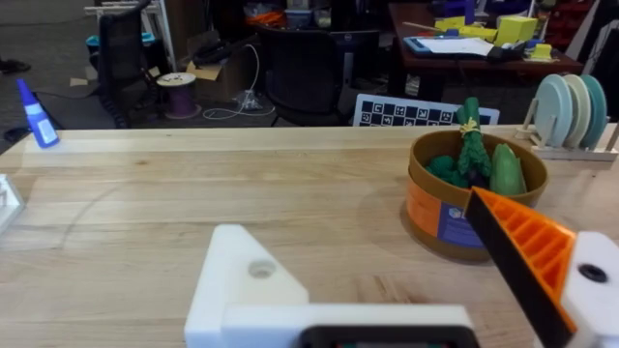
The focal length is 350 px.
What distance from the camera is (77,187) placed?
0.511 m

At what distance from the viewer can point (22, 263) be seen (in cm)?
38.8

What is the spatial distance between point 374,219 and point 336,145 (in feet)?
0.655

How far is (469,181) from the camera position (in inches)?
15.90

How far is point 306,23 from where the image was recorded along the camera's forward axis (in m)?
3.410

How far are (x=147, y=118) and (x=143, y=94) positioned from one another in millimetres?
1203

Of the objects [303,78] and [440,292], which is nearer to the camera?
[440,292]

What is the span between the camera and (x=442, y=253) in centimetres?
39.1

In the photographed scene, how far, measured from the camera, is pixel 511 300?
0.344m

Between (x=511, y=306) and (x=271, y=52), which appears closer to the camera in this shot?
(x=511, y=306)

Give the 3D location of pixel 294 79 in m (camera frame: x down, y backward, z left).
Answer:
(-0.476, -1.710, 0.060)

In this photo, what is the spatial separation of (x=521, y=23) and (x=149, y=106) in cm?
260.5

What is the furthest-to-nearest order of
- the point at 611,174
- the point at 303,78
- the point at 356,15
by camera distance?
the point at 356,15 → the point at 303,78 → the point at 611,174

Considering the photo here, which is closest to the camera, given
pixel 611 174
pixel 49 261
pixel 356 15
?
pixel 49 261

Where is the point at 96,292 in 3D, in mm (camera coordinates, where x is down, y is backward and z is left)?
(116, -355, 212)

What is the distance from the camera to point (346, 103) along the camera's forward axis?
1778 mm

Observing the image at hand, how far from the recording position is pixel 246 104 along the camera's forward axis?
3.023 meters

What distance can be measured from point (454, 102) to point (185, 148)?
130.4 centimetres

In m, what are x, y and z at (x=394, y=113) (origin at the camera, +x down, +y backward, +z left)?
(-0.296, -1.627, -0.403)

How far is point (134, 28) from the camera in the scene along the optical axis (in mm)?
1483

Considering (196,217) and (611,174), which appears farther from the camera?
(611,174)

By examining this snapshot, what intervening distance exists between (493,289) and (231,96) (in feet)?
9.870

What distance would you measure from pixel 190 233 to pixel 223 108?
275.0 cm
